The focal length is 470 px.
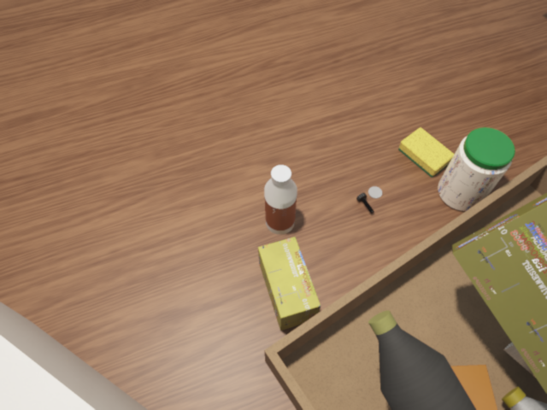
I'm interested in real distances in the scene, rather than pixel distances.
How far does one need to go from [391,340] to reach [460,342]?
239 millimetres

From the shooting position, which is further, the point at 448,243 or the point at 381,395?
the point at 448,243

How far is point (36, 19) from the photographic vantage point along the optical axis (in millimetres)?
1123

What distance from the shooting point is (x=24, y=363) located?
0.283 metres

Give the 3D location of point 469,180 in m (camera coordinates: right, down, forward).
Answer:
(0.324, -0.040, 0.776)

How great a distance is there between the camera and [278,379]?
0.695 m

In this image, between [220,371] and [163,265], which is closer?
[220,371]

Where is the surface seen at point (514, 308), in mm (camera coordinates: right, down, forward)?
(302, 130, 589)

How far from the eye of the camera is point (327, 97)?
99.5 cm

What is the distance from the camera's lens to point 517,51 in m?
1.064

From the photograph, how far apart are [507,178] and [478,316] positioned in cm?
29.1

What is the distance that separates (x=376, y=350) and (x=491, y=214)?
0.335 meters

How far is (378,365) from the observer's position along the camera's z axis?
71.8 centimetres

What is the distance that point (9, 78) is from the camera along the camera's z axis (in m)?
1.026

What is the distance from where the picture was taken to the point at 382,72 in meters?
1.033

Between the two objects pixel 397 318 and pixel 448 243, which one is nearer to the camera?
pixel 397 318

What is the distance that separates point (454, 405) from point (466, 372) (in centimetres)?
13.5
